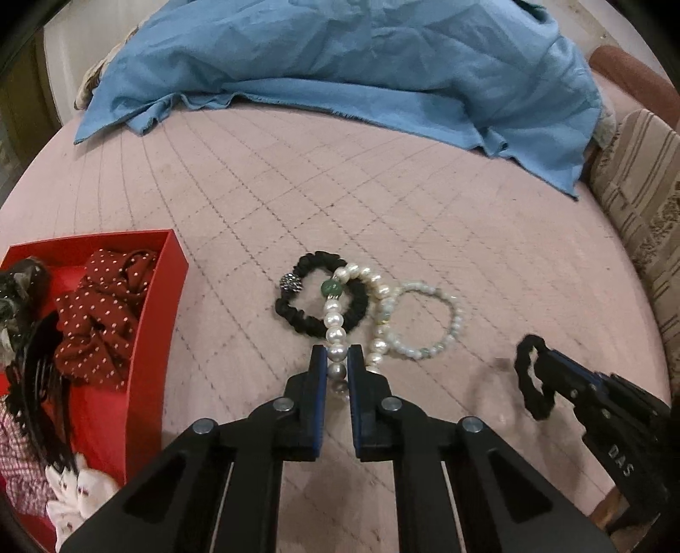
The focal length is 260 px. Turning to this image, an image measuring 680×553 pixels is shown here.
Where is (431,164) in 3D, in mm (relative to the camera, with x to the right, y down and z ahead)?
(107, -137, 262)

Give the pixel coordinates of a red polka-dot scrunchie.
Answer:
[101,314]

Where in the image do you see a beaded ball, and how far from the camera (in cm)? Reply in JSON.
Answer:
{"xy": [291, 283], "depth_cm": 15.1}

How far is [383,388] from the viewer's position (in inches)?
3.46

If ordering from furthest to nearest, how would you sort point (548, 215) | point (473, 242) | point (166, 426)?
point (548, 215), point (473, 242), point (166, 426)

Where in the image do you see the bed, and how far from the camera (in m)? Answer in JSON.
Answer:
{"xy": [382, 204], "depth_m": 0.211}

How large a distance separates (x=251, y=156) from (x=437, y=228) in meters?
0.189

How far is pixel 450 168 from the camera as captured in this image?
266mm

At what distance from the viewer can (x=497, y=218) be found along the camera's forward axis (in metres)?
0.232

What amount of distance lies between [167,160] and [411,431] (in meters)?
0.312

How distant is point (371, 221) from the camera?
0.199 m

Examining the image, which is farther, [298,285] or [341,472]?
[298,285]

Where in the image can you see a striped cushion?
(638, 191)

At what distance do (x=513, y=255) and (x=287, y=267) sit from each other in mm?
206

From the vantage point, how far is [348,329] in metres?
0.147

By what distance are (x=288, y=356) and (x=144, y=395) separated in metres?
0.082

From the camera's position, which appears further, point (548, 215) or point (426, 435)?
point (548, 215)

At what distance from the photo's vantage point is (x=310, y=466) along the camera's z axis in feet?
0.357

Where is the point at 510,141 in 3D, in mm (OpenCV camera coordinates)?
(310, -257, 340)

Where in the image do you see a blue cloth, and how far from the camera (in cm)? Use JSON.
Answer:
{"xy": [340, 68], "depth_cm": 28.0}

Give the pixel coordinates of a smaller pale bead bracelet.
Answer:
[429, 319]

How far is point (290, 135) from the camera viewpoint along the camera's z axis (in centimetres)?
25.5

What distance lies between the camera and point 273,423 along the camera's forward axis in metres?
0.070
